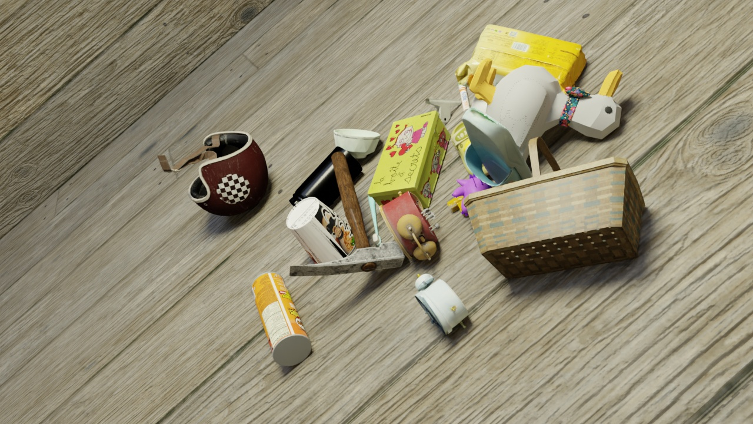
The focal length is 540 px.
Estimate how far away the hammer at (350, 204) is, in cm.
109.4
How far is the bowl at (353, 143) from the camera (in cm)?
134.9
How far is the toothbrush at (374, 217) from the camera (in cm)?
118.9
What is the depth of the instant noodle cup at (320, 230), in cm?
117.0
